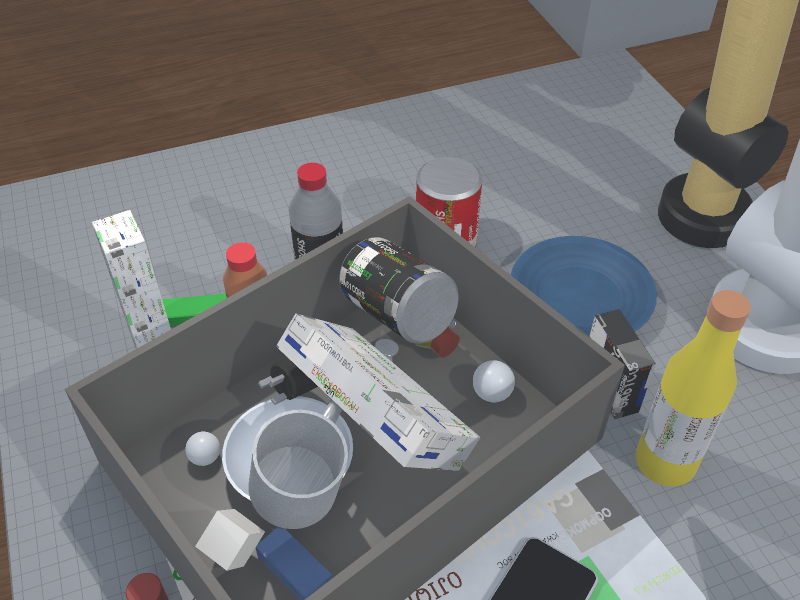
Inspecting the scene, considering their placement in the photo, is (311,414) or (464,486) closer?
(464,486)

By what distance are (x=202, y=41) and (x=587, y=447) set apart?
254.4cm

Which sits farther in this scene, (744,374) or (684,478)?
(744,374)

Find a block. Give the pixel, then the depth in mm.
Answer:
[230,539], 755 mm

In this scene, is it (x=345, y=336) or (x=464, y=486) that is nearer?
(x=464, y=486)

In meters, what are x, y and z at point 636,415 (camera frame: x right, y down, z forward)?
(0.243, 0.119, 0.913)

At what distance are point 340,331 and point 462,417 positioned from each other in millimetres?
156

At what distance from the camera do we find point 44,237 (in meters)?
1.087

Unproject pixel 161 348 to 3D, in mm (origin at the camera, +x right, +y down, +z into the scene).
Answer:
(-221, 45, 824)

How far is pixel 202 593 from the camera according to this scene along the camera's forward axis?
0.713 m

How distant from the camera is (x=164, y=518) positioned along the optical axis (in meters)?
0.699

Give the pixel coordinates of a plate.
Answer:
(587,280)

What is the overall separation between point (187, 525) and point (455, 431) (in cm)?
26.8

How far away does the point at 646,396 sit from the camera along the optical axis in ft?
3.047

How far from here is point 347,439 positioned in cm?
85.7

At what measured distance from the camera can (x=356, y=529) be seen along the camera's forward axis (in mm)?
821

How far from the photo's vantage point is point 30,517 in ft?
2.737

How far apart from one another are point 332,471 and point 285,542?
2.97 inches

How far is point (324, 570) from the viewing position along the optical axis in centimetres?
77.1
